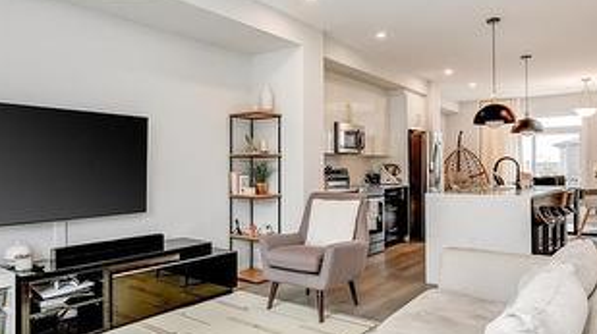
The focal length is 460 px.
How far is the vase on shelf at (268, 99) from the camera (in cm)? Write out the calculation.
Edge pixels: (266, 83), (267, 112)
True span ~ 29.4 cm
Span in the image = sqrt((267 - 266)**2 + (112 - 83)**2) = 29 px
Distance = focal length * true span / span in the image = 460 * 29.4 / 29 = 466.3 cm
